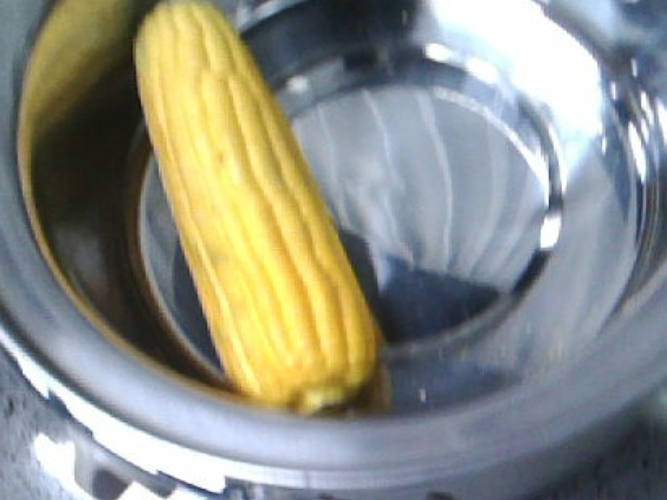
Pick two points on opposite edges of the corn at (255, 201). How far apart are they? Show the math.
Actual size ≈ 4.7 cm
Opposite edges: (179, 233), (314, 177)
Size in the image = √((314 − 179)² + (233 − 177)²) = 146 px
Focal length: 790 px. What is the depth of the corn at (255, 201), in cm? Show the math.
Distance from the camera = focal length × actual size / size in the image = 790 × 4.7 / 146 = 25.4 cm
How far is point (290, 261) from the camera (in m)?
0.239
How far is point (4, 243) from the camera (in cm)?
21.0
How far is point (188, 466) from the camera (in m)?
0.187
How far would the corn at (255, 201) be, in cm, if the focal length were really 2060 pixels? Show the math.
Distance from the camera = focal length × actual size / size in the image = 2060 × 4.7 / 146 = 66.3 cm
